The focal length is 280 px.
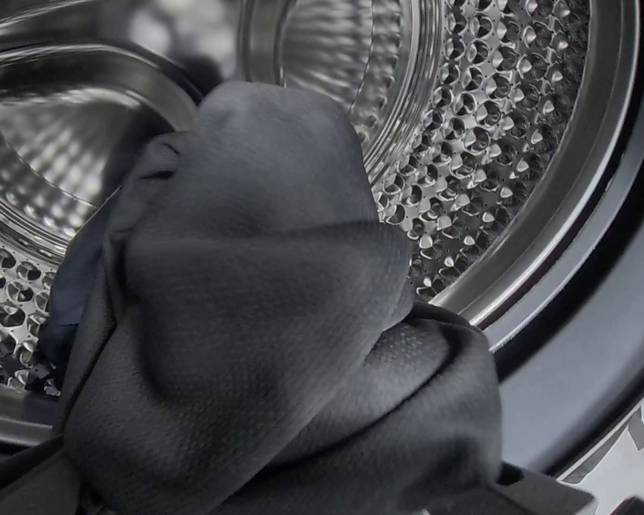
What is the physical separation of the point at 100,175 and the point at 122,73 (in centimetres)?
9.5

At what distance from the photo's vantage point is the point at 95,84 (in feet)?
0.473

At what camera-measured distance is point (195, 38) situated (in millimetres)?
159

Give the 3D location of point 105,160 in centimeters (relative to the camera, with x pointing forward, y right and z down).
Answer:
(18.8, -18.0, -9.1)

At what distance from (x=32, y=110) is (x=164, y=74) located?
0.115 m

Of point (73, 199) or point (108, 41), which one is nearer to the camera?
point (108, 41)

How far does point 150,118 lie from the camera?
0.597ft

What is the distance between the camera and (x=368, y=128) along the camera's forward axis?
0.977 feet

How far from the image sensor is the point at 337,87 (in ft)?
0.862

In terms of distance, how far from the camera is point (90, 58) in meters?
0.130

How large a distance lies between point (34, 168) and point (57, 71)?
9.1 cm

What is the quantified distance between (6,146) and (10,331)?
6.28 inches

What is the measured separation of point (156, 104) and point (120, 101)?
2.9 cm

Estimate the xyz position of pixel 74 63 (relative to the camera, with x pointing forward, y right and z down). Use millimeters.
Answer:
(127, -163, -149)

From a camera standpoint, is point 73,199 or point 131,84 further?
point 73,199

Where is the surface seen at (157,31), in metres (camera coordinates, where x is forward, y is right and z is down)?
(0.144, -0.102, -0.164)

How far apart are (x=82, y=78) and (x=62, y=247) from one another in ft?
0.534

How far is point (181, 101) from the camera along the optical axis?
0.179 m

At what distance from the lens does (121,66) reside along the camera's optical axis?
14.5 cm

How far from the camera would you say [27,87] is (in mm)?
118
